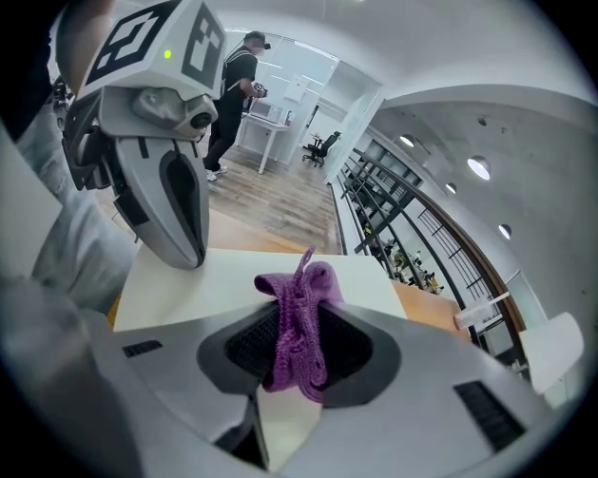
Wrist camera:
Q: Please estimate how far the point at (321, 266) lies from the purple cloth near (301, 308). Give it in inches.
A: Around 1.4 in.
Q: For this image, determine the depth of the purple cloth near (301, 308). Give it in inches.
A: Around 3.8 in.
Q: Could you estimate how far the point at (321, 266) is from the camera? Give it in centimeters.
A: Around 11.0 cm.
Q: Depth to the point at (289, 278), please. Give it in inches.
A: Around 4.5 in.
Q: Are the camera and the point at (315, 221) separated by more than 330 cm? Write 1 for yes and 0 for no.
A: 0
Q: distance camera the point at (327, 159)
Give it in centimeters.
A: Around 358.8 cm.
